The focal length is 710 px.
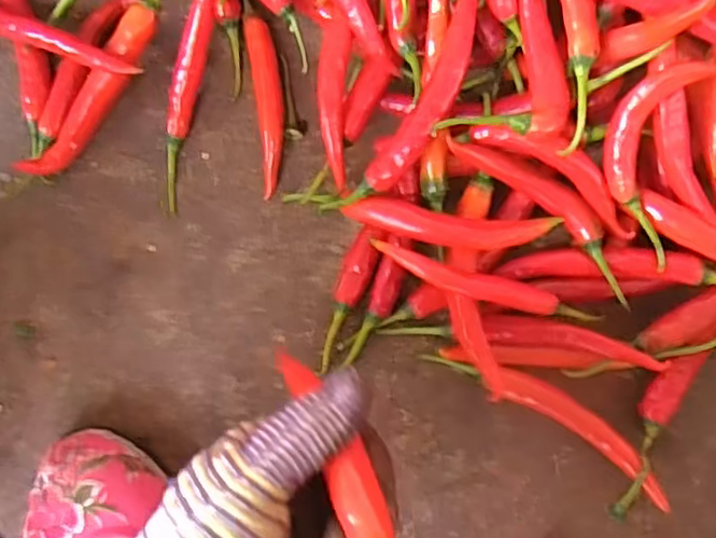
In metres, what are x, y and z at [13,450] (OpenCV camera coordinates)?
(-0.204, 0.107, 0.419)

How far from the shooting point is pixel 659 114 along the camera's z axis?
1.224 feet

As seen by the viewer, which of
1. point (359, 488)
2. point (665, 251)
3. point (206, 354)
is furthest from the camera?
point (206, 354)

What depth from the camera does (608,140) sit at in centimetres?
37.6

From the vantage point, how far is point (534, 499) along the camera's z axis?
1.348ft

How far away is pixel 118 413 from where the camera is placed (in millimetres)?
417

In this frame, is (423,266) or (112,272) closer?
(423,266)

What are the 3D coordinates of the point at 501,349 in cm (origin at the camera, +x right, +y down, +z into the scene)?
(7.9, 4.5, 39.6)

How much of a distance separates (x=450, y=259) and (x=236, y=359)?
0.458 feet

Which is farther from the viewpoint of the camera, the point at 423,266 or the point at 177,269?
the point at 177,269

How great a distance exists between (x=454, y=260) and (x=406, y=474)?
126 mm

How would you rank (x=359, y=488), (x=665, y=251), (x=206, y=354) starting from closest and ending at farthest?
1. (x=359, y=488)
2. (x=665, y=251)
3. (x=206, y=354)

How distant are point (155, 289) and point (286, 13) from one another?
178 mm

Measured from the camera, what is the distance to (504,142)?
0.381m

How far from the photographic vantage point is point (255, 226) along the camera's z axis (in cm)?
42.5

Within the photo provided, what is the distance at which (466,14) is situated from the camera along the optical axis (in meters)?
0.358

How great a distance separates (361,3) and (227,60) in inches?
3.95

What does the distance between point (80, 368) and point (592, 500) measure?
0.308 m

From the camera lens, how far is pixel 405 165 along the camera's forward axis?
14.65 inches

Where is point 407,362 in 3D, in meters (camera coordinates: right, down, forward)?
(0.029, 0.054, 0.414)

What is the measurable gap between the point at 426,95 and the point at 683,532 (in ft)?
0.920

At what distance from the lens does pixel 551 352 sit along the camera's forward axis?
0.394m

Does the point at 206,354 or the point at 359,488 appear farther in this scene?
the point at 206,354
